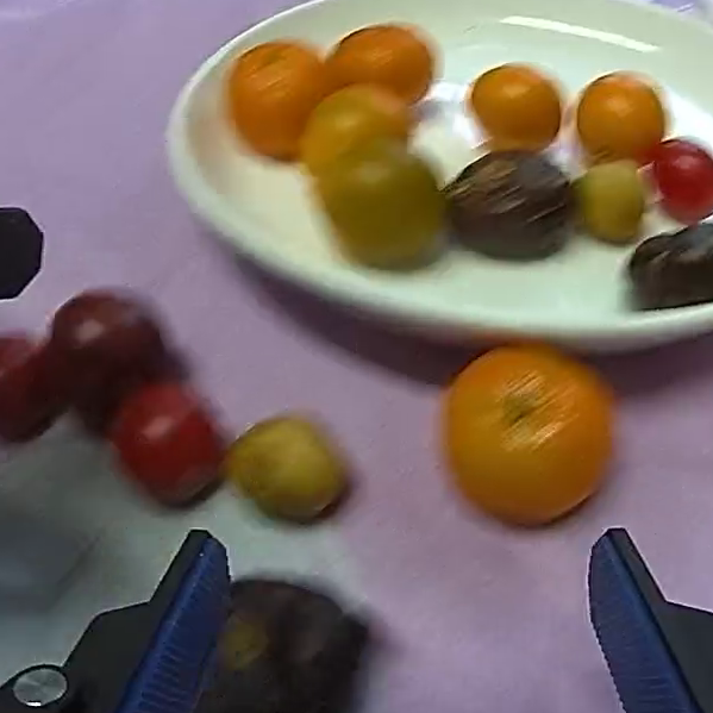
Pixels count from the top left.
Q1. Is a rightward move in the image the correct choice for getting from the dark red fruit at [104, 341] to the yellow-green fruit at [289, 466]? Answer in JSON.
A1. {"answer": "yes"}

Q2. Moving your eyes downward from the top of the picture, which do you hit first: the dark red fruit at [104, 341] or the yellow-green fruit at [289, 466]? Answer in JSON.
A2. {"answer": "the dark red fruit"}

Q3. Of the two sideways gaps around the dark red fruit at [104, 341], is the gap to the left border the smaller one? Answer in JSON.
A3. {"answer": "yes"}

Q4. Counting pixel rows from the top of the image, which of the dark passion fruit at [275, 671] or the dark red fruit at [104, 341] has the higher row index? Answer in JSON.
A4. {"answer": "the dark passion fruit"}

